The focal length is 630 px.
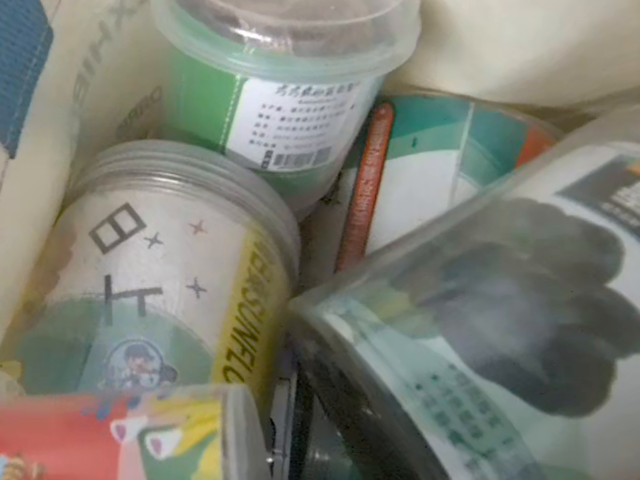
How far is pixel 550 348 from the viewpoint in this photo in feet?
0.503

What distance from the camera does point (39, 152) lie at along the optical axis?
0.501 feet

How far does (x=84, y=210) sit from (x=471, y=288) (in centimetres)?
9.9

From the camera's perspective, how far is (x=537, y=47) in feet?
0.680

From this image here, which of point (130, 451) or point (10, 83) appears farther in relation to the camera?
point (10, 83)

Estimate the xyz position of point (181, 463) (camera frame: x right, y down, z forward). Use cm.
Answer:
(-2.2, 3.5, 10.3)

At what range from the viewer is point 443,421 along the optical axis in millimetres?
146

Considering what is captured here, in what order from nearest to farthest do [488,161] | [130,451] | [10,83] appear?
[130,451] < [10,83] < [488,161]

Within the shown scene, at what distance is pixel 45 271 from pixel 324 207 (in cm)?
10.2

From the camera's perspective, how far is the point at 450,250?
0.172 m

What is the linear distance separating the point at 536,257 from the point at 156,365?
88 millimetres

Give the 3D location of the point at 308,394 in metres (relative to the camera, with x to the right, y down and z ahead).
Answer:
(-0.005, 0.041, 0.189)

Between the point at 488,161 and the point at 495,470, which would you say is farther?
the point at 488,161

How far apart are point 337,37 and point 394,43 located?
1.8 centimetres

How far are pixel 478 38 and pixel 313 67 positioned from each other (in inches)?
2.17

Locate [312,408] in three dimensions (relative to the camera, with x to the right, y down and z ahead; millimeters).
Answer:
(-4, 45, 190)

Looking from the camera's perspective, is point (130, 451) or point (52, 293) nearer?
point (130, 451)

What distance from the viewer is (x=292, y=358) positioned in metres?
0.188

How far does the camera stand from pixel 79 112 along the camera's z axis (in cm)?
17.2

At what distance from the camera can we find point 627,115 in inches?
7.31

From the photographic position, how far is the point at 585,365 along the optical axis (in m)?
0.152

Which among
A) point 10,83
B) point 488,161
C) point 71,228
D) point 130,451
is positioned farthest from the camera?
point 488,161

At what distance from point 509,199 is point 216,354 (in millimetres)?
78
